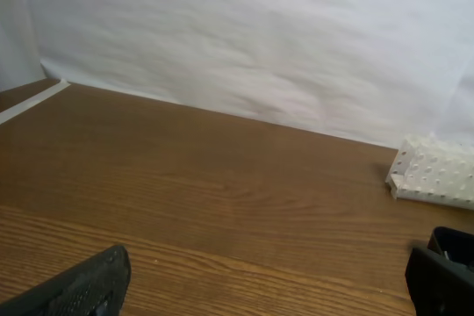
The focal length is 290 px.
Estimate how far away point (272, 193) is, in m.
0.419
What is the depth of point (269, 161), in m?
0.497
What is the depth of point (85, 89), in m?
0.640
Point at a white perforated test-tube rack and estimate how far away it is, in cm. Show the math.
Position in the image: (448, 174)
Opposite edges: (450, 204), (460, 144)
Apparent size = sqrt((460 - 450)**2 + (204 - 144)**2) = 61 px
True size ~ 9.8 cm
Depth = focal length * true size / apparent size = 290 * 9.8 / 61 = 46.6 cm
